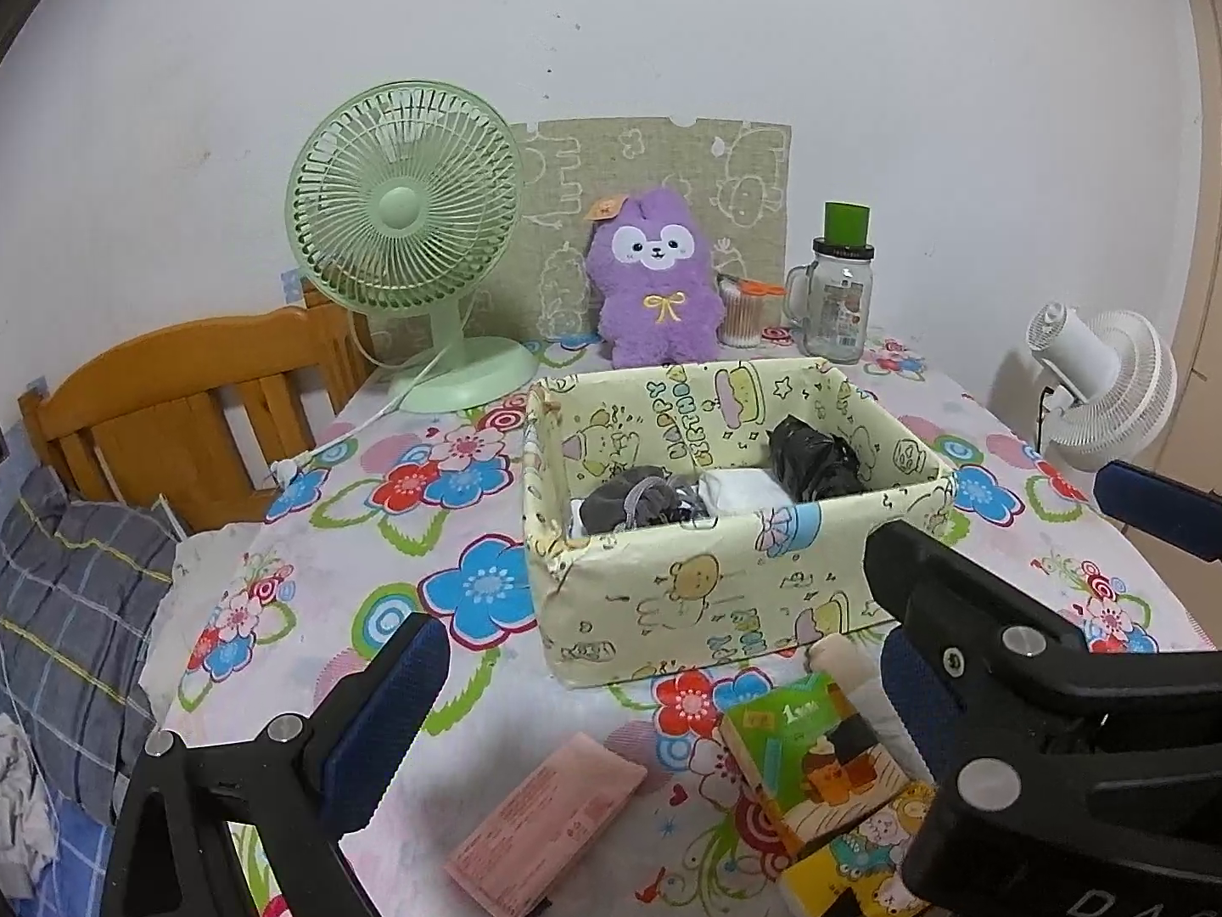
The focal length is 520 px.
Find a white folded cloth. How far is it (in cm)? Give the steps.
Location: (746, 487)
Edges: (698, 494), (782, 488)
Size in the image = √((782 − 698)² + (494 − 488)²) = 84 px
Actual size ≈ 5.4 cm
Depth = focal length × actual size ÷ size in the image = 520 × 5.4 ÷ 84 = 33.4 cm
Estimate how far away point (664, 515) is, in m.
0.29
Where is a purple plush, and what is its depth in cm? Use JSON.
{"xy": [657, 284], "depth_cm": 52.5}
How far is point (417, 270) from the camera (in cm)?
38.2
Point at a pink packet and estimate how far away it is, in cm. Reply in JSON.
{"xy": [546, 835], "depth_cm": 16.8}
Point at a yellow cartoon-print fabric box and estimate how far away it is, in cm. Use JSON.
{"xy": [725, 598], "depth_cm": 21.0}
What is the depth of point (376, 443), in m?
0.44
